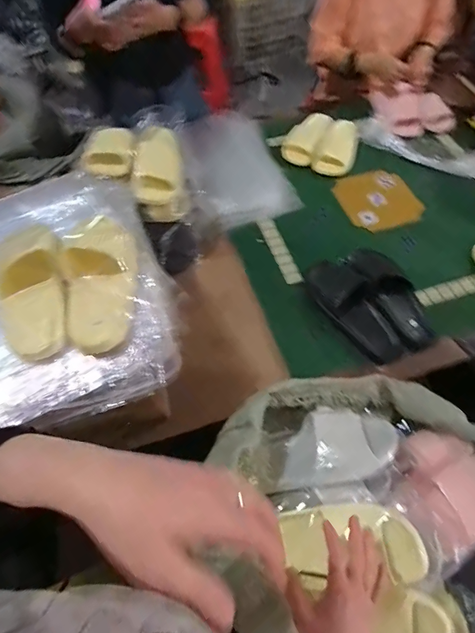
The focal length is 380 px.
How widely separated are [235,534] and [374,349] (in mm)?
700

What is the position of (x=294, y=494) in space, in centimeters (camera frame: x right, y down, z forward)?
(9.7, 30.4, 64.6)

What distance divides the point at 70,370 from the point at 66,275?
0.156m

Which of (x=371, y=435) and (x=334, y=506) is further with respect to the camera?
(x=371, y=435)

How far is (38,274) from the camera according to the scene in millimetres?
601

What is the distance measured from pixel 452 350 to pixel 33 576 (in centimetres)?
83.2

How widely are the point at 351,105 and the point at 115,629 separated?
6.081ft

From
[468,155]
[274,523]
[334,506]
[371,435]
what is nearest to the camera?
[274,523]

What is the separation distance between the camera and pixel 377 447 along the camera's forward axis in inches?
27.28

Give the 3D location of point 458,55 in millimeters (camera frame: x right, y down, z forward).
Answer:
(1198, -1411, 2051)

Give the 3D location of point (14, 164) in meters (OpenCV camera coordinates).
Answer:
(-0.686, -0.467, 1.164)

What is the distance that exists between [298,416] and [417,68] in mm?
1300

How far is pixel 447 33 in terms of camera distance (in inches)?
55.38

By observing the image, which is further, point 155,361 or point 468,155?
point 468,155

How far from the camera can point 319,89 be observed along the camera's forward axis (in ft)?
5.308

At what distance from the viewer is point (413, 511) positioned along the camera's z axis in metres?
0.669

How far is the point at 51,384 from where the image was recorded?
55.3 cm

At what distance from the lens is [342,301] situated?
2.932 ft

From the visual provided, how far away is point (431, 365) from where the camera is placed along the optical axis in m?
0.832

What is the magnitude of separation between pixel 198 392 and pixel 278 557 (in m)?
0.543

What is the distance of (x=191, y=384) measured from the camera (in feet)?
2.651

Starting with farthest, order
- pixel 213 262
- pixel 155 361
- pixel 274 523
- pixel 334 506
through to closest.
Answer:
pixel 213 262
pixel 334 506
pixel 155 361
pixel 274 523
